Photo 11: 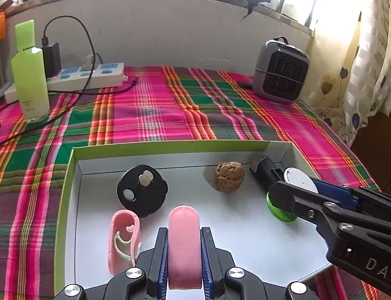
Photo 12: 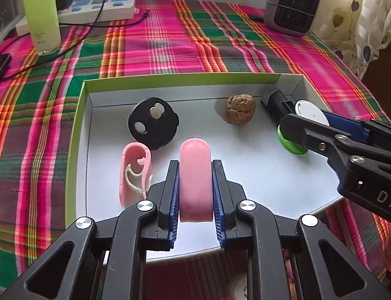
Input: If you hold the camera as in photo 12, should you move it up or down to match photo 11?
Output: up
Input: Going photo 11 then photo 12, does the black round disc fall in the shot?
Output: no
